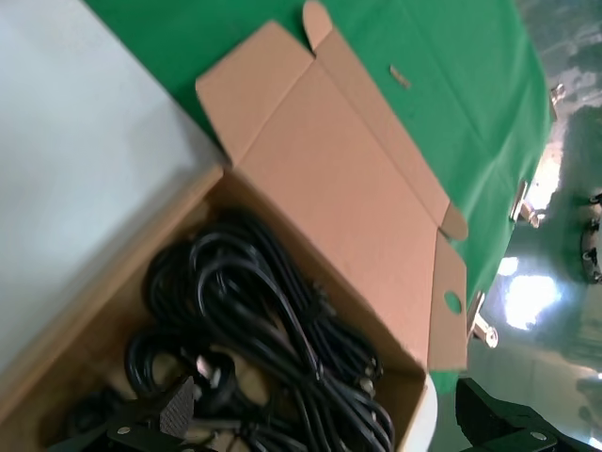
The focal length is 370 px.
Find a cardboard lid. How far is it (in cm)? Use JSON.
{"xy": [297, 137], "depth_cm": 28.0}
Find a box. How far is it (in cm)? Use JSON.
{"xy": [326, 165], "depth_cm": 29.5}
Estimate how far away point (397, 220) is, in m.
0.350
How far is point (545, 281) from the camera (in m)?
2.541
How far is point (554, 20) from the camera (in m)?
3.084
